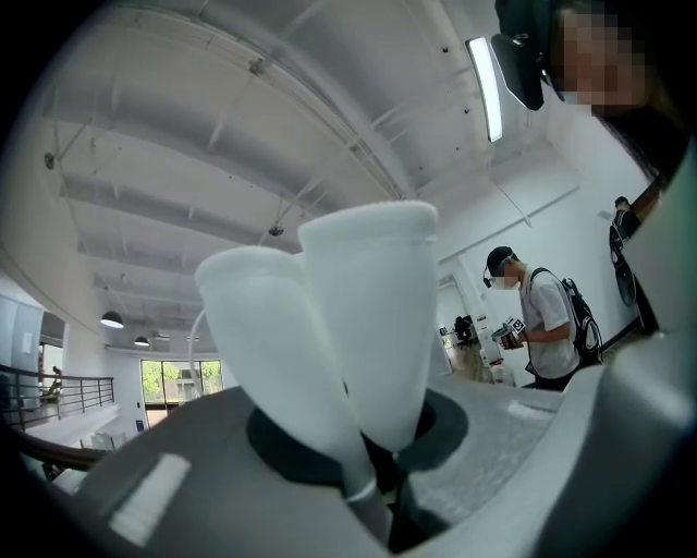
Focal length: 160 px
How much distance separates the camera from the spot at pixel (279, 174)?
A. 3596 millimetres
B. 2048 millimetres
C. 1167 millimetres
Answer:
B. 2048 millimetres
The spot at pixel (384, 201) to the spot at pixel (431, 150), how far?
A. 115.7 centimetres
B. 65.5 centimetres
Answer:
A. 115.7 centimetres
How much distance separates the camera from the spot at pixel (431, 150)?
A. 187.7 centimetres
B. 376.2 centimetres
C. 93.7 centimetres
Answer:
A. 187.7 centimetres
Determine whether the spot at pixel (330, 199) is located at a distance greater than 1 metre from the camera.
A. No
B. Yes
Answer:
B. Yes
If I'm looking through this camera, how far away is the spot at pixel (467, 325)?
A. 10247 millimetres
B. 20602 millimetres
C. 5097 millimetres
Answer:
C. 5097 millimetres
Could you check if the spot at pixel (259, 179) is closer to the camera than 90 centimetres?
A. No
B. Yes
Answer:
A. No
